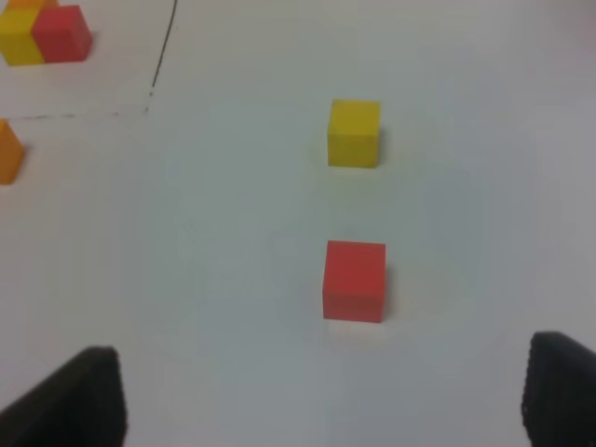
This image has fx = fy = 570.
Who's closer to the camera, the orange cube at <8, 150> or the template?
The orange cube.

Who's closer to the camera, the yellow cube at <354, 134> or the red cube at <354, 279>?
The red cube.

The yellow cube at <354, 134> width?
Roughly 4.1 cm.

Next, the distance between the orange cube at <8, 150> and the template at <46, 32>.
Roughly 14.8 cm.

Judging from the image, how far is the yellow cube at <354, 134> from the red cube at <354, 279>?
Roughly 13.6 cm.

